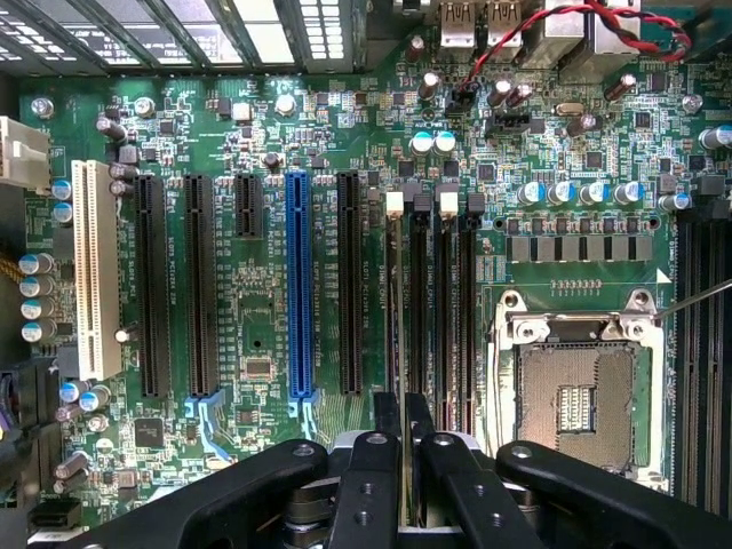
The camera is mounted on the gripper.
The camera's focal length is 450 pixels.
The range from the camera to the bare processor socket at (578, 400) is 19.1 centimetres.
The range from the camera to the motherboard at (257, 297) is 19.0 centimetres.
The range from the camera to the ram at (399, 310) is 18.2 centimetres.
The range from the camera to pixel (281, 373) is 19.1 centimetres.
